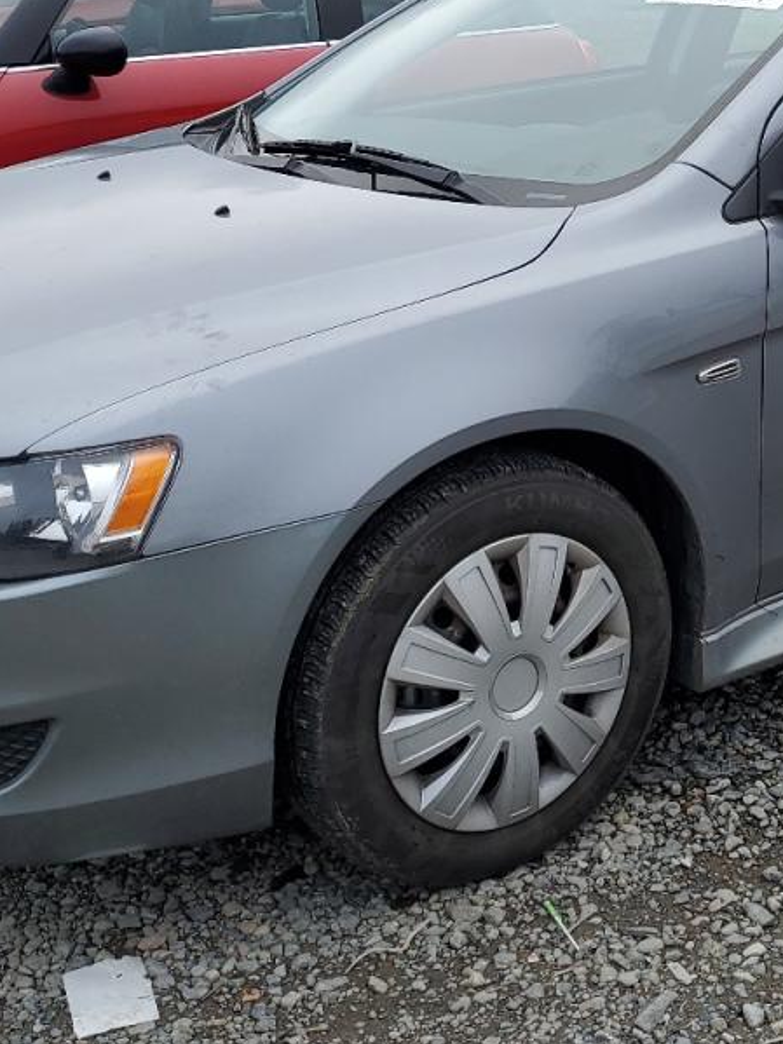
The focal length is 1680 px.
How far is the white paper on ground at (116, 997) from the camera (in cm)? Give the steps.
Endpoints: (66, 1004), (152, 985)
True size ≈ 13.4 cm
Size in the image = √((152 − 66)² + (1004 − 985)²) = 88 px
Distance = focal length × true size / size in the image = 1680 × 13.4 / 88 = 255.8 cm
